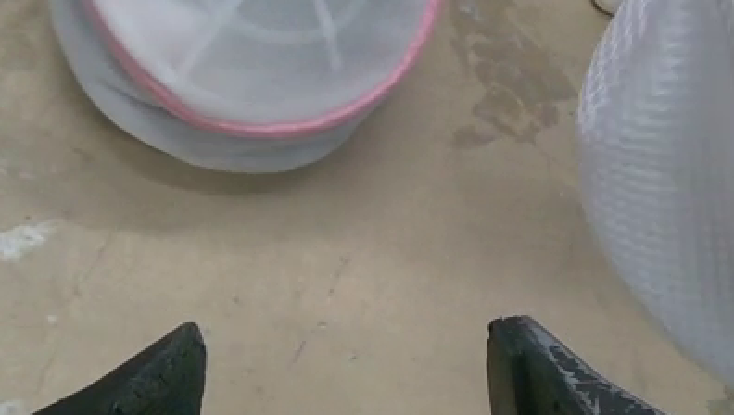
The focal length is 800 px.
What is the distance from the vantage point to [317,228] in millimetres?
393

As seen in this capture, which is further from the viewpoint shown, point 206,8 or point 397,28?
point 397,28

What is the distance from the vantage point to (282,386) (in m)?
0.360

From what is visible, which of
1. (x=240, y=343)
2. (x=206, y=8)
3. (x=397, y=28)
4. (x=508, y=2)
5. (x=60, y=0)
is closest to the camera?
(x=206, y=8)

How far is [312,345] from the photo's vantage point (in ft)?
1.223

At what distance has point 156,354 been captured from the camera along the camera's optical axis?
130mm

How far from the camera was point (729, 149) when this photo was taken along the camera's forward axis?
18.2 centimetres

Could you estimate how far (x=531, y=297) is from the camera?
447 mm

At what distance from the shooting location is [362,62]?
321 mm

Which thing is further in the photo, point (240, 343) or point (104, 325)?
point (240, 343)

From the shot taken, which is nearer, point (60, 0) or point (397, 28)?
point (60, 0)

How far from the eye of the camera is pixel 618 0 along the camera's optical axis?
1.751 feet

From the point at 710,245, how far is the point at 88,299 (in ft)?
0.795

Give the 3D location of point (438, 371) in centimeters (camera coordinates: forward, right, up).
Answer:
(40.2, 3.6, -8.3)

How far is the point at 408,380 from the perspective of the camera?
39.2cm

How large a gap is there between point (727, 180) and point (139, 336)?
0.793ft

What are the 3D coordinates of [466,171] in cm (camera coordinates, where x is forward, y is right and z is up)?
(45.0, 5.7, 2.1)

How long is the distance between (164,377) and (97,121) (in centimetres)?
25.5

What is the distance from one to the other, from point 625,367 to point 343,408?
0.623 ft

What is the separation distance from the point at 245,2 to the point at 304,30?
0.027 meters

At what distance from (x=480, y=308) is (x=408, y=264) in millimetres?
49

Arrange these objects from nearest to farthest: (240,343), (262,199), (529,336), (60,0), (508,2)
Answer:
1. (529,336)
2. (60,0)
3. (240,343)
4. (262,199)
5. (508,2)

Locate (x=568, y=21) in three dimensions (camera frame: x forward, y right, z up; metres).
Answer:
(0.535, 0.137, 0.127)
